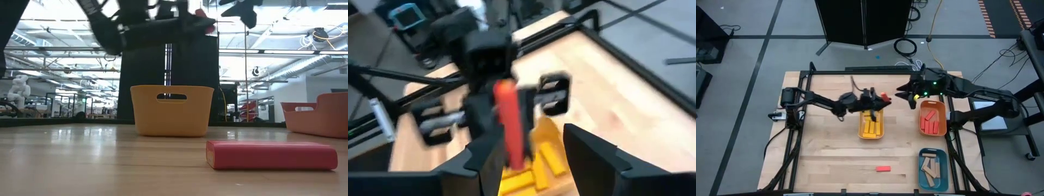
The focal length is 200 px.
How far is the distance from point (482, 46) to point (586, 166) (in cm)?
16.0

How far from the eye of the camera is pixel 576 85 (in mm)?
528

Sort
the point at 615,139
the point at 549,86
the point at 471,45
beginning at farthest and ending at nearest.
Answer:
the point at 615,139 > the point at 549,86 > the point at 471,45

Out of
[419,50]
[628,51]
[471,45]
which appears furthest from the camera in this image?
[419,50]

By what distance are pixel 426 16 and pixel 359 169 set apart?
1.75 meters

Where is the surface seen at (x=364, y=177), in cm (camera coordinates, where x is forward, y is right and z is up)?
(3.3, -2.8, -1.4)

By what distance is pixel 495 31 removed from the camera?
214 mm

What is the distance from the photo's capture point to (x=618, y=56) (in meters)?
0.53

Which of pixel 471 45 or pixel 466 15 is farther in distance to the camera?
pixel 466 15

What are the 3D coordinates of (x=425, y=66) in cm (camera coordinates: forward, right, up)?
(255.5, -130.3, 42.3)

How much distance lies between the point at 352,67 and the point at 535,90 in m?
0.58

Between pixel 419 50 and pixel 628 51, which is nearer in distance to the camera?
pixel 628 51

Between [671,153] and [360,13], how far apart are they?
604.3cm

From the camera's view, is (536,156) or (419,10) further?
(419,10)

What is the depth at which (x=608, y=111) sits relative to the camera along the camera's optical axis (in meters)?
0.45

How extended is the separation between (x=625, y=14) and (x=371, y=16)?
218.21 inches

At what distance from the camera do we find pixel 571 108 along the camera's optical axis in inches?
19.17

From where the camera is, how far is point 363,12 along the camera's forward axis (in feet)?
13.95

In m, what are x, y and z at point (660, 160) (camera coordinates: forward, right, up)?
(0.353, 0.250, -0.114)

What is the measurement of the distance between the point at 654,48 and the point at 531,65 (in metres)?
1.45

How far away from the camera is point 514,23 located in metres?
2.62

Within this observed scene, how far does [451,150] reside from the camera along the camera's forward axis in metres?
0.51

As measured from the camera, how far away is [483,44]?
0.20 m
